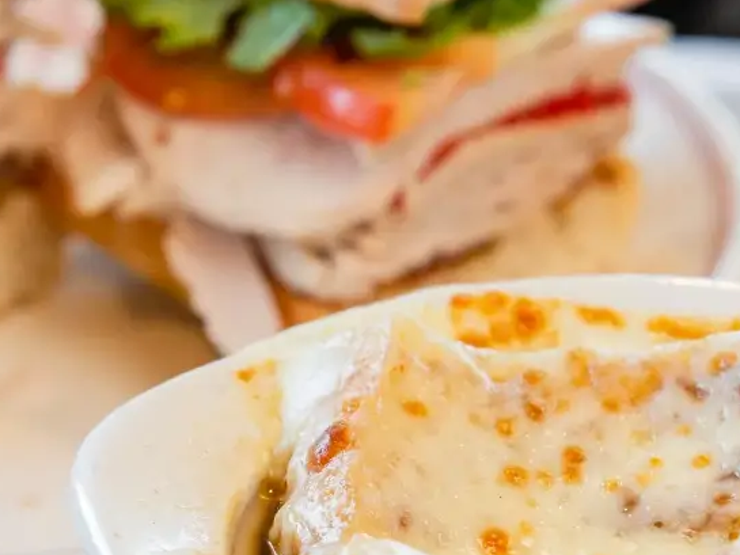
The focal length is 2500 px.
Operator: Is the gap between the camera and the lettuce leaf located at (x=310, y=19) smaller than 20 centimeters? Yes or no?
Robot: No.
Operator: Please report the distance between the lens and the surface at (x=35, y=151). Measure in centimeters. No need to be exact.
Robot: 50 centimeters.
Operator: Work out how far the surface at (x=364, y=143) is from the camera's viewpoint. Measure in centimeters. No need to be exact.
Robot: 43 centimeters.
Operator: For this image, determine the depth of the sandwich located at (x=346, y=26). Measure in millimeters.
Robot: 445 millimeters.
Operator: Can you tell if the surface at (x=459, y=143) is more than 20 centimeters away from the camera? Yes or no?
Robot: Yes.
